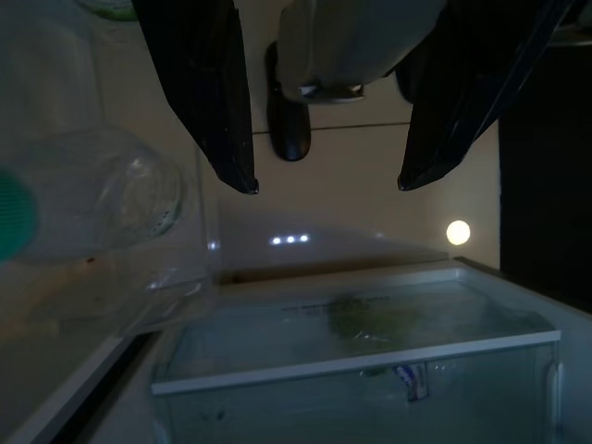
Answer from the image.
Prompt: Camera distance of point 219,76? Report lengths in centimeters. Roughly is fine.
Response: I'd say 7 centimetres.

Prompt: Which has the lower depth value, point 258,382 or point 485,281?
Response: Point 258,382 is the nearer one.

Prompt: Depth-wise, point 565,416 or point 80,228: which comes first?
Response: Point 80,228 is nearer.

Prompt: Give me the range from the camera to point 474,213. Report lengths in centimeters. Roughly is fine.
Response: About 70 centimetres from the camera.

